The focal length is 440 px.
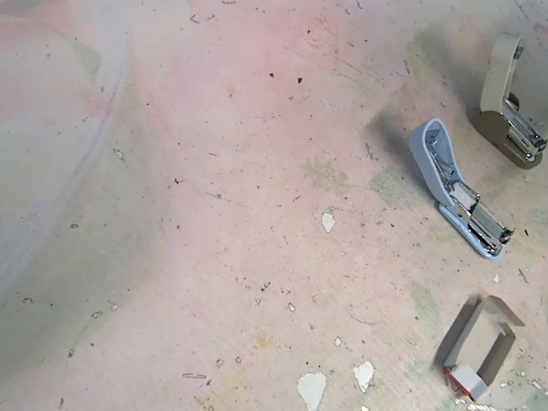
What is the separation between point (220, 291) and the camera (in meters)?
0.263

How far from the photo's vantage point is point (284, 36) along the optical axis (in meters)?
0.331

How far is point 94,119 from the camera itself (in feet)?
0.905

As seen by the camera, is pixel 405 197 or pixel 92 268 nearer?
pixel 92 268

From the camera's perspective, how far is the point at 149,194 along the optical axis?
27.0cm

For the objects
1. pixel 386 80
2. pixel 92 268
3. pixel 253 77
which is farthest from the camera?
pixel 386 80

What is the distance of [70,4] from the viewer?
296 millimetres

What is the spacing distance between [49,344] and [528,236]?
0.335 m

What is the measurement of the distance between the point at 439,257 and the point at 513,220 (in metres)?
0.080

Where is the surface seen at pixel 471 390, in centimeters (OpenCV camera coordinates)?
(12.7, 11.1, 26.9)

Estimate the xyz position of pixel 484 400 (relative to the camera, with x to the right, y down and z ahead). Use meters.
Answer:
(0.143, 0.124, 0.284)

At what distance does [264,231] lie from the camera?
28.1 cm

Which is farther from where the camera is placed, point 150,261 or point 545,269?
point 545,269

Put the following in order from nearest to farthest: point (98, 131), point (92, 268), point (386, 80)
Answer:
1. point (92, 268)
2. point (98, 131)
3. point (386, 80)

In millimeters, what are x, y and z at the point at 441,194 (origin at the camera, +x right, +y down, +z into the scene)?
(120, -6, 306)

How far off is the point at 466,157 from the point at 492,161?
0.084 feet

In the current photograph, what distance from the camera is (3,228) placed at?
0.246 m

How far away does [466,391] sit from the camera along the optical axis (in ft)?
0.891

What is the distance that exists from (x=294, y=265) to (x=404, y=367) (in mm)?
95

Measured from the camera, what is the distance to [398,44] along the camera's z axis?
14.13 inches

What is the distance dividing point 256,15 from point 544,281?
0.952 ft

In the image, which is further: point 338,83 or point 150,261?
point 338,83

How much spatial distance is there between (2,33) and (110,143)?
0.285ft
